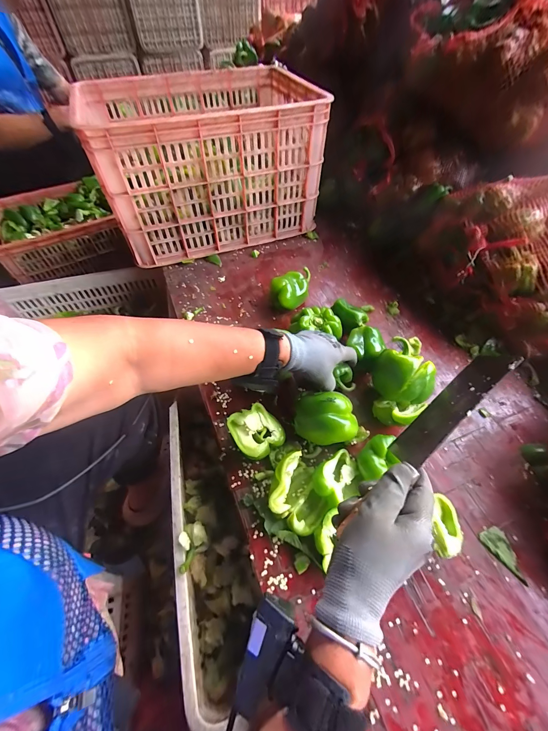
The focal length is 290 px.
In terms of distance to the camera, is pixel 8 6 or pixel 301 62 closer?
pixel 301 62

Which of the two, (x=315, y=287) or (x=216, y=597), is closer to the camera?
(x=216, y=597)

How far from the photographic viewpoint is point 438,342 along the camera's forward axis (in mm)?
604

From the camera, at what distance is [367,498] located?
0.851 feet

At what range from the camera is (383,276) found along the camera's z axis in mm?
743

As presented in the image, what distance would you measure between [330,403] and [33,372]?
337 mm

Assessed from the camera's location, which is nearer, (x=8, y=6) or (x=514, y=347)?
(x=514, y=347)

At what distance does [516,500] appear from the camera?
425 mm

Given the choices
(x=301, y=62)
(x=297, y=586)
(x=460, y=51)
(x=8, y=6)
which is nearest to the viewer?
(x=297, y=586)

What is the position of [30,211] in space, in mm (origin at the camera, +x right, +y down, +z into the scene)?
(-867, -547, 1026)

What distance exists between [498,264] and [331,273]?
0.334 m

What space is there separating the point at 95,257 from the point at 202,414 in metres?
0.772

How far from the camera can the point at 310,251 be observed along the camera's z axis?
2.514ft

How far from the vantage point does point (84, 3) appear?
47.82 inches

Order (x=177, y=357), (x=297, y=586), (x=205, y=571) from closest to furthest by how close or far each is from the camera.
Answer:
(x=177, y=357), (x=297, y=586), (x=205, y=571)

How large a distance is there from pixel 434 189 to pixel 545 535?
26.72 inches

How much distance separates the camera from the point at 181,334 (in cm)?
32.0

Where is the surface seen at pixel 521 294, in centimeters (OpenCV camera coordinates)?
(45.4, -13.1, 52.8)

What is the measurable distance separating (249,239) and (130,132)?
320 millimetres

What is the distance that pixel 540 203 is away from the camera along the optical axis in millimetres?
503

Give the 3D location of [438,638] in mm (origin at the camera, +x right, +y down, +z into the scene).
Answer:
(193, 321, 340)

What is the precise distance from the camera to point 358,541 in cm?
23.9

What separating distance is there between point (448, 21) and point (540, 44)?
195 millimetres
